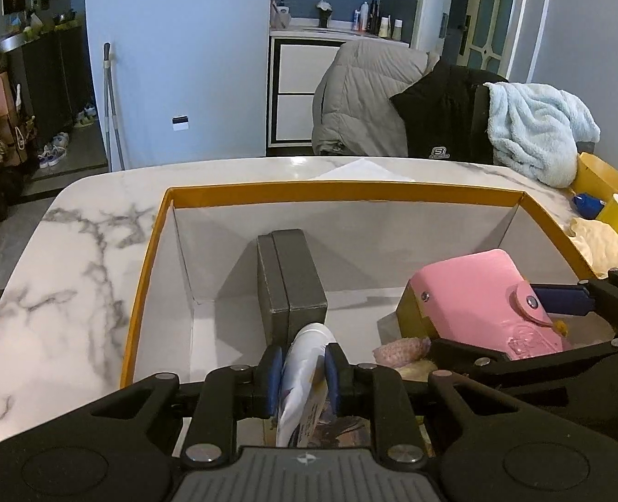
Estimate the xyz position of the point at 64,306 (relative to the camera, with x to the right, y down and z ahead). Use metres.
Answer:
(-0.210, 0.043, 0.238)

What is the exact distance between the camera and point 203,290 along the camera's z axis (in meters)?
0.240

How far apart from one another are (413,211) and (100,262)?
273 mm

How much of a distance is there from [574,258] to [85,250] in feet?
1.362

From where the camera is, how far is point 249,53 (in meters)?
1.225

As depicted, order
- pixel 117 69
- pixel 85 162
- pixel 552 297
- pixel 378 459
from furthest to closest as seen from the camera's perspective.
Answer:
pixel 85 162 > pixel 117 69 > pixel 552 297 > pixel 378 459

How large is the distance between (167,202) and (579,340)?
0.893 ft

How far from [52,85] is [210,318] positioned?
234.2cm

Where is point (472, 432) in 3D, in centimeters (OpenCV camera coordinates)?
(3.6, 3.9, 6.1)

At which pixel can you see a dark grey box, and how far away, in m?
(292,280), 0.189 m

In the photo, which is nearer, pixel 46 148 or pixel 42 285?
pixel 42 285

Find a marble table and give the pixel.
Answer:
[75,257]

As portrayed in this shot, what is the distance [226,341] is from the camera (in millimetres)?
226

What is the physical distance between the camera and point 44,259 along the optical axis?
277 mm

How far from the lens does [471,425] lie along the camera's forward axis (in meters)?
0.064

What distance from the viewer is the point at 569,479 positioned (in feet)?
0.129

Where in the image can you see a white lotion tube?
[306, 349]

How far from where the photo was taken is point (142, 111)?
1.267m

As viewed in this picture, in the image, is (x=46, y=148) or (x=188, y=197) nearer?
(x=188, y=197)

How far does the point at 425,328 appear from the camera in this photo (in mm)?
207

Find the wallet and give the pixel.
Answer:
(484,303)
